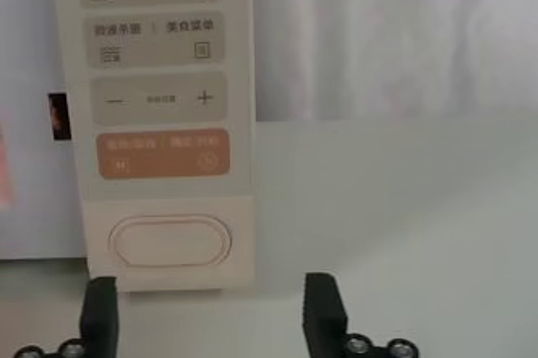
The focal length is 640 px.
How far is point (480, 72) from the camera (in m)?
0.60
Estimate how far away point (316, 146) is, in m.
0.48
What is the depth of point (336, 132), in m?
0.50
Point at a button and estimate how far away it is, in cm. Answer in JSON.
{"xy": [172, 240], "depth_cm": 30.1}
